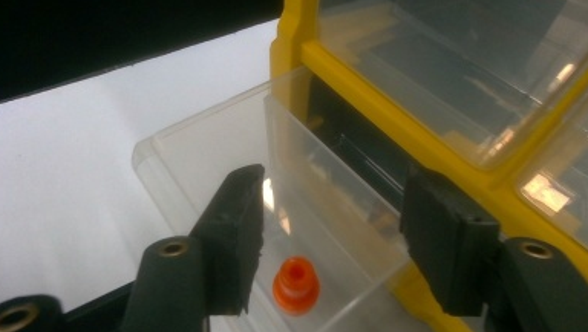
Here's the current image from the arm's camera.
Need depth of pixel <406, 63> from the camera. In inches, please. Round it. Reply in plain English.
Roughly 6 inches from the viewpoint.
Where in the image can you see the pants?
This photo doesn't show any pants.
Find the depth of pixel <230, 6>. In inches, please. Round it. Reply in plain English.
Close to 16 inches.
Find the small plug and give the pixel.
<296, 285>
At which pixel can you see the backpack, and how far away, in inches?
I don't see the backpack anywhere in the frame.
